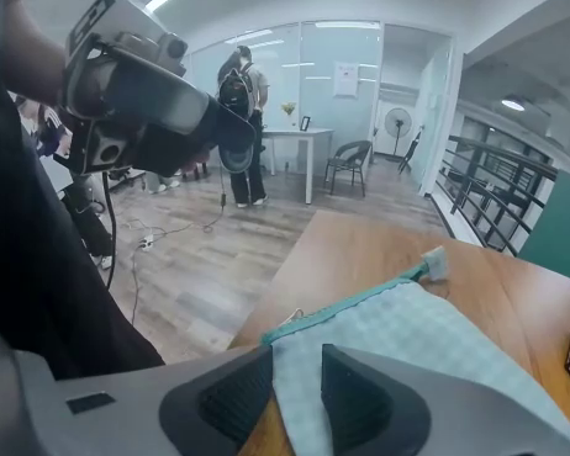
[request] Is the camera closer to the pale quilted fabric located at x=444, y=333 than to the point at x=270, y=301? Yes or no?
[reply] yes
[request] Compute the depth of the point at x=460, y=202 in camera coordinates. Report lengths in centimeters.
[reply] About 175.3 centimeters.
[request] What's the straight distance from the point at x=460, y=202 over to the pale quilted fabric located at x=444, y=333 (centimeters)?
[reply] approx 266.8 centimeters
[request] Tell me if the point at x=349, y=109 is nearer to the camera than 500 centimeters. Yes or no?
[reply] yes
